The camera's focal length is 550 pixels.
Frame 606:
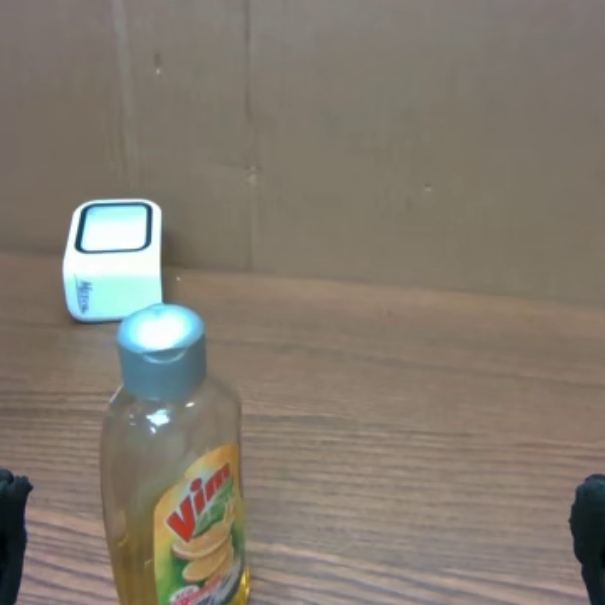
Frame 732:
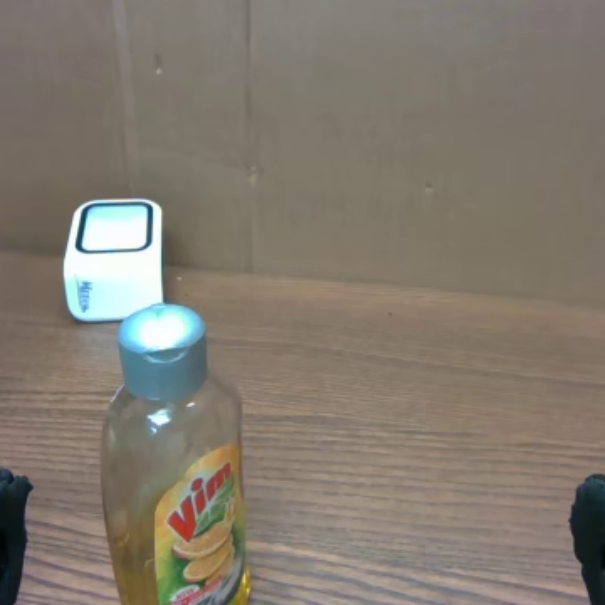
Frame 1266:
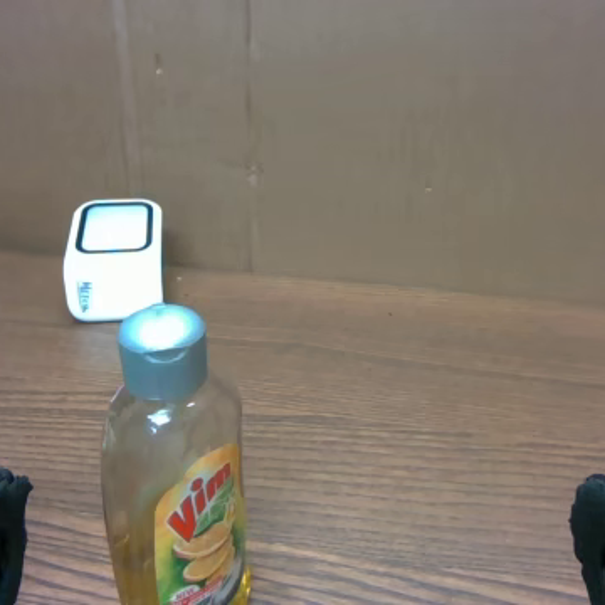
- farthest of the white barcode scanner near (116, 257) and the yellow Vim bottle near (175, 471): white barcode scanner
